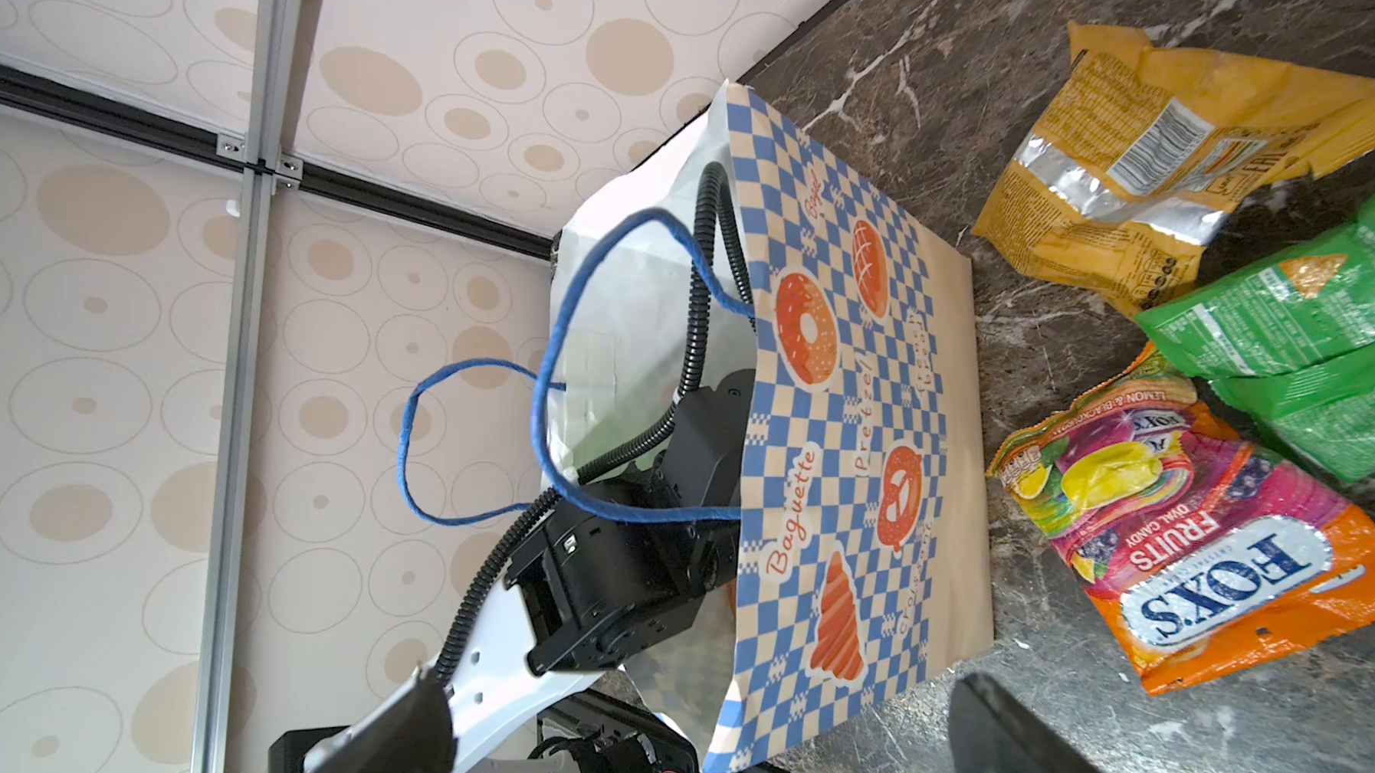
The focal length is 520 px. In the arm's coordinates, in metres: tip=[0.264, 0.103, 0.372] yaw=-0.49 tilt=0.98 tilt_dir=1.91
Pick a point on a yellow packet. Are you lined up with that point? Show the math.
Yellow packet: at (1162, 139)
Where the gripper would land, going straight down: (1093, 547)
Gap right in the picture ≈ 0.053 m
Gap up in the picture ≈ 0.217 m
Picture right, in the arm's axes = (cos(yaw), sin(yaw)) = (cos(-0.49), sin(-0.49)) = (0.882, -0.471)
Picture up, in the arm's axes = (-sin(yaw), cos(yaw)) = (0.471, 0.882)
Move = gap right × picture right + gap up × picture up = 0.053 × (0.882, -0.471) + 0.217 × (0.471, 0.882) = (0.149, 0.166) m
Target = tip + move = (0.264, 0.103) + (0.149, 0.166) = (0.413, 0.269) m
Distance to move = √(0.149² + 0.166²) = 0.223 m
Lined up (within 0.02 m)? 0.223 ≥ 0.02, so no
